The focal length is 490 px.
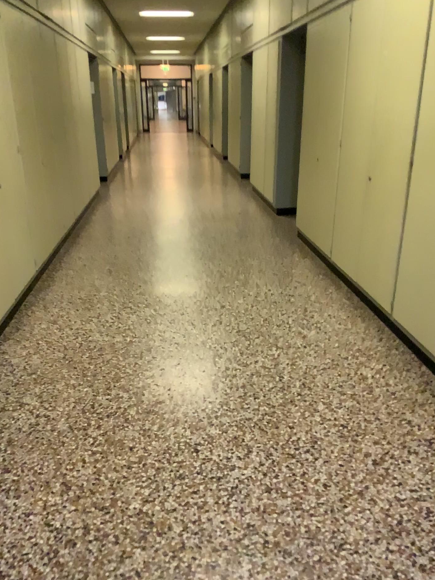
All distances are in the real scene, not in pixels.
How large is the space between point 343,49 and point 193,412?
9.88 feet

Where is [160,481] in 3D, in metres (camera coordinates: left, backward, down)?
(0.24, -2.06, 0.80)

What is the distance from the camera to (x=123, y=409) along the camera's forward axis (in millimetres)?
2535

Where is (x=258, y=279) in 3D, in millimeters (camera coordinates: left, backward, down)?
(-354, -4267, -90)

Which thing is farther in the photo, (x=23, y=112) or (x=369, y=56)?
(x=23, y=112)

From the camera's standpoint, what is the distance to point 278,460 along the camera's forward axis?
216 cm

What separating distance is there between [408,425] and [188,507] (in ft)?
3.74

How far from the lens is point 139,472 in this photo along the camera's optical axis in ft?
6.93

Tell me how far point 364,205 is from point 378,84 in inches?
32.3

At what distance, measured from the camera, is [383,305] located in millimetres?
3355

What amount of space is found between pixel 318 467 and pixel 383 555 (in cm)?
45

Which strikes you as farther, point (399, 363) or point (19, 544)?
point (399, 363)

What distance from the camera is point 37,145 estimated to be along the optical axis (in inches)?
169

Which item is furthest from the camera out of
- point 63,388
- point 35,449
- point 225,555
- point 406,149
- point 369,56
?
point 369,56

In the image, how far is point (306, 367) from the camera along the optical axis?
2.89 meters

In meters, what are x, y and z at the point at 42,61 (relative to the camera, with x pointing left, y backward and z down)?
(1.64, -4.56, -2.14)

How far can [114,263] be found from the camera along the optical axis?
4.68 metres

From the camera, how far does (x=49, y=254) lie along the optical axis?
15.2ft

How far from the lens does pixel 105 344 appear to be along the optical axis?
3.18m

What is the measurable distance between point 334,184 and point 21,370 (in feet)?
9.45

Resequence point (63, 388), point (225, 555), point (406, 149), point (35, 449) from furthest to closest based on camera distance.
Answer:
point (406, 149)
point (63, 388)
point (35, 449)
point (225, 555)

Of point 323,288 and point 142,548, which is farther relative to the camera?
point 323,288

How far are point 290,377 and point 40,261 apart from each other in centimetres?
257
